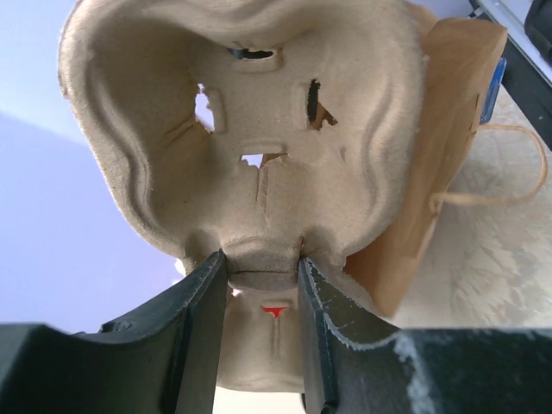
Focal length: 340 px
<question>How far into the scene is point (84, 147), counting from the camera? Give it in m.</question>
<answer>about 0.758 m</answer>
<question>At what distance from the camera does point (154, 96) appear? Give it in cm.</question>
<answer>about 11.4 cm</answer>
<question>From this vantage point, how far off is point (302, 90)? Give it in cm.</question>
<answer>about 12.3 cm</answer>
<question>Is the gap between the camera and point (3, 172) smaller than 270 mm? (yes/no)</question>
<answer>no</answer>
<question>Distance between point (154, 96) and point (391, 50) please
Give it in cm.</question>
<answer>about 7.7 cm</answer>
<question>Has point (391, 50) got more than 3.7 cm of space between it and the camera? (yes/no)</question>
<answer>yes</answer>
